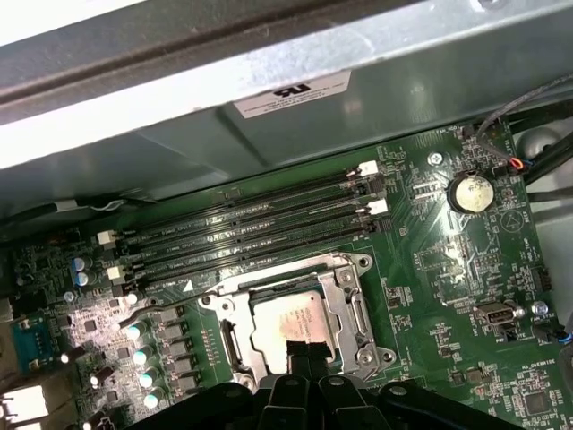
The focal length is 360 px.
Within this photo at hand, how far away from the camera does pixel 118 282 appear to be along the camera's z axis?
0.199m

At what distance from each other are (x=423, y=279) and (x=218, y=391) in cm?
13.7

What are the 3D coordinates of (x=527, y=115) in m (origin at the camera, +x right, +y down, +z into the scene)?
(0.142, -0.062, 0.206)

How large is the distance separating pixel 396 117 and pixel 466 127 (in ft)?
0.211

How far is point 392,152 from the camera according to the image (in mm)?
198

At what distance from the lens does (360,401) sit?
98mm

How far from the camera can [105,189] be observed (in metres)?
0.165

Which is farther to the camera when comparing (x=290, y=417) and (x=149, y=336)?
(x=149, y=336)

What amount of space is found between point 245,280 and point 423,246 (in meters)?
0.102

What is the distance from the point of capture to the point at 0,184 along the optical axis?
0.118 metres

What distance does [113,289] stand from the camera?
0.192 m

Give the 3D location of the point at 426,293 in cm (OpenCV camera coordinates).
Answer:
(7.9, 4.1, 19.8)

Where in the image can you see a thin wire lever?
[144,310]

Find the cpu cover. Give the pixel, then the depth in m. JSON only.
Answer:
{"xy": [352, 316], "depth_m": 0.195}

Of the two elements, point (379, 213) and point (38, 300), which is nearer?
point (379, 213)

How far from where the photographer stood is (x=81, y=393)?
215 millimetres

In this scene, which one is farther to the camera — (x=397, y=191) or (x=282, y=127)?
(x=397, y=191)

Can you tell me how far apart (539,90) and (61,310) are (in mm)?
279

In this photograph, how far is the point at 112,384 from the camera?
0.214 meters
